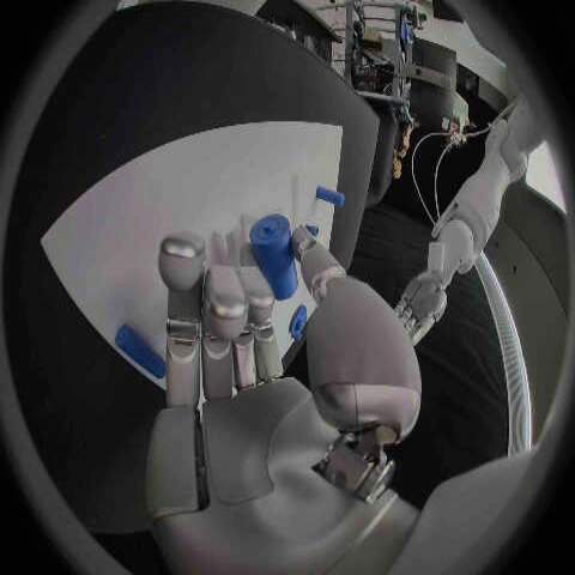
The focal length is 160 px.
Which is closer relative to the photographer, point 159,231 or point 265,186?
point 159,231

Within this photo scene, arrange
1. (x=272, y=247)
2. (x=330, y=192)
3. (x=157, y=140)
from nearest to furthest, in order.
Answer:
(x=157, y=140)
(x=272, y=247)
(x=330, y=192)

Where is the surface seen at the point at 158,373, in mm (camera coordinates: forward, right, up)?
(104, -104, -58)

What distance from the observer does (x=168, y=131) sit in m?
0.069

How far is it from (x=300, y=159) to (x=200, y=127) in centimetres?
12.6

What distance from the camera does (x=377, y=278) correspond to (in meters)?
1.202

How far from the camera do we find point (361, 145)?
0.336 meters

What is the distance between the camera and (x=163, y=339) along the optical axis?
0.120 m

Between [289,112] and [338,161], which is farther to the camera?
[338,161]

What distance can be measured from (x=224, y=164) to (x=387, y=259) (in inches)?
64.19

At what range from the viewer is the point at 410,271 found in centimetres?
126.5

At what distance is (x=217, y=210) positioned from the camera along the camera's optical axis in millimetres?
122

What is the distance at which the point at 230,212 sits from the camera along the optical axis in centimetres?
13.4

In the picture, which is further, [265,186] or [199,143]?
[265,186]

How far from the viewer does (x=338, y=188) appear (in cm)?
30.7

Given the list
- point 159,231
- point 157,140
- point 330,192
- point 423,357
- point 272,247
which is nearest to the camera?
point 157,140

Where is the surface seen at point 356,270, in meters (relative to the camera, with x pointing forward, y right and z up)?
(1.250, 0.610, 0.112)

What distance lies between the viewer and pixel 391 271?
4.124 feet

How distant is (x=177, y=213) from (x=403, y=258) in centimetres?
183.3

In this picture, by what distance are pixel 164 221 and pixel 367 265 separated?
4.758 feet

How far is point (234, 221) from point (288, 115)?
0.111 metres

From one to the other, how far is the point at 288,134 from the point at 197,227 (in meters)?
0.124

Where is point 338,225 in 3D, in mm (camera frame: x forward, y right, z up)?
(395, 146, 128)
